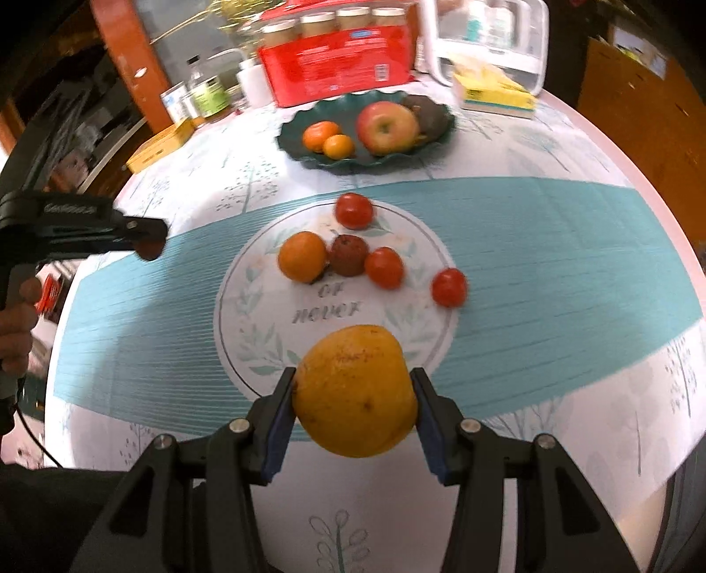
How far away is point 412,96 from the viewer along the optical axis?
0.993 feet

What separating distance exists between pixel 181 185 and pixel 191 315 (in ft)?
0.927

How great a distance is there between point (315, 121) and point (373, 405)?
415 mm

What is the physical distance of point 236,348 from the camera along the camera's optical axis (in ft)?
0.656

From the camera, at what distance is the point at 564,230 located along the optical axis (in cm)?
20.4

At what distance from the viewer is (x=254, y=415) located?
84 mm

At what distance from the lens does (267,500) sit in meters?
0.142

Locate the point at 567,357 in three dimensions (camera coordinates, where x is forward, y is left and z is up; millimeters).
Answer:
(154, -161, -41)

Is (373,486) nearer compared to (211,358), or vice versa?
(373,486)

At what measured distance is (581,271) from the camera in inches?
7.15

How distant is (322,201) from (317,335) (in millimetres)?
146

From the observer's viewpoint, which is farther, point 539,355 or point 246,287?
point 246,287

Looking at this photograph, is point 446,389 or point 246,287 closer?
point 446,389

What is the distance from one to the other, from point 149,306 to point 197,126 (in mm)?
569

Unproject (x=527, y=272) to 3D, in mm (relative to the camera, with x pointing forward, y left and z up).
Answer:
(191, -145, 26)

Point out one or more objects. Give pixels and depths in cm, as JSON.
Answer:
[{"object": "avocado", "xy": [426, 115], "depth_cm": 26.5}, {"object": "large yellow-orange citrus", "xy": [355, 389], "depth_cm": 9.0}, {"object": "white plate", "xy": [233, 290], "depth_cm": 22.7}, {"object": "brown fruit", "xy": [348, 254], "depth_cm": 19.6}, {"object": "apple", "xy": [386, 127], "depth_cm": 23.7}, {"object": "dark green bowl", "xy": [308, 157], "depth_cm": 26.5}]

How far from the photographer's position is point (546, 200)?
0.224 metres

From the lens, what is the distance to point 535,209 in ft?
0.723
